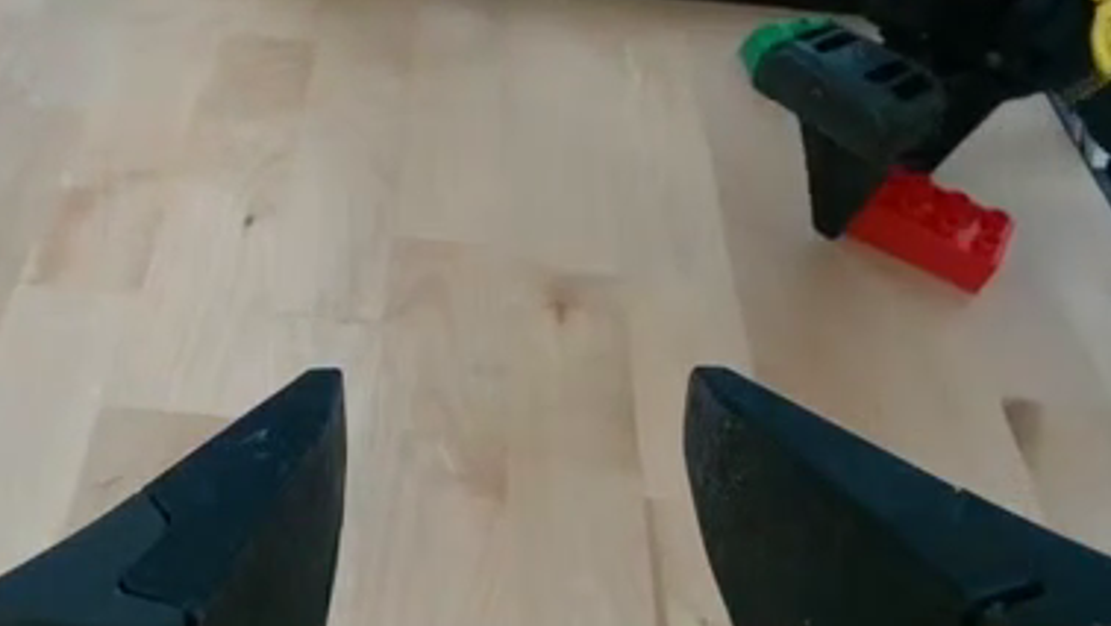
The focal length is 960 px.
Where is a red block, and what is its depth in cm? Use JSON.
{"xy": [924, 221], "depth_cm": 38.8}
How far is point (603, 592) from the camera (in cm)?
29.6
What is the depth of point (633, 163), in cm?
42.4
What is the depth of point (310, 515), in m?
0.087
